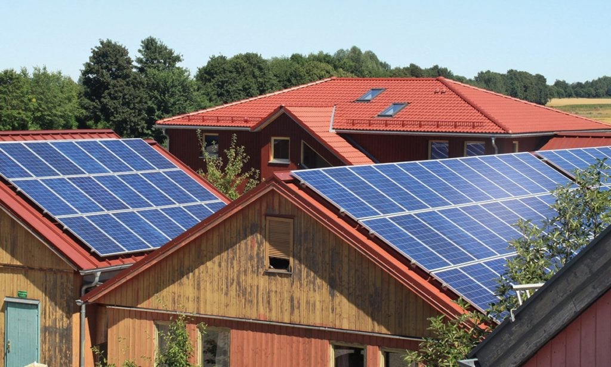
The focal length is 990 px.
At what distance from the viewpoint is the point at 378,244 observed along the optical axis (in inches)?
791

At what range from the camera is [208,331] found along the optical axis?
22.5 m

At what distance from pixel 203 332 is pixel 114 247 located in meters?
4.61

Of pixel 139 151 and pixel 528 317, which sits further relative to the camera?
pixel 139 151

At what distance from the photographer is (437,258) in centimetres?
1991

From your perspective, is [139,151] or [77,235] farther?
[139,151]

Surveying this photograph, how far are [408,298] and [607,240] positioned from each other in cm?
941

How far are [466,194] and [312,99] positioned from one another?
33871mm

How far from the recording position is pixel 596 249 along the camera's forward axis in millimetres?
10484

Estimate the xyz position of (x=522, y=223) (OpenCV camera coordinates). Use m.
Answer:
(3.54, 0.65, 16.08)

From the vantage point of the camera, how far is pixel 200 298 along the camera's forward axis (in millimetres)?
22469

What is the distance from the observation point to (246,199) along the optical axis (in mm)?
21484

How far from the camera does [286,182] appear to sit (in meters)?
21.2

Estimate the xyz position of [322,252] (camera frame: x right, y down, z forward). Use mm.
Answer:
(357, 1439, 20734)

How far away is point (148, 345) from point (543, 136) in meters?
32.4

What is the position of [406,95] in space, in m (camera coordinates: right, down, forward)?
(5.63, -4.92, 55.03)

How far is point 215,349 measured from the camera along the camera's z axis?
886 inches

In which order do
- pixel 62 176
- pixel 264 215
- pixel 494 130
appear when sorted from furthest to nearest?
pixel 494 130 → pixel 62 176 → pixel 264 215

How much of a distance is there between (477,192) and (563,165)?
610cm

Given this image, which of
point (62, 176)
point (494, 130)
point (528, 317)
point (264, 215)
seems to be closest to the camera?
point (528, 317)

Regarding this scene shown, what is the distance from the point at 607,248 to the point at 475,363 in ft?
7.26

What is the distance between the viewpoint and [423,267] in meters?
19.3
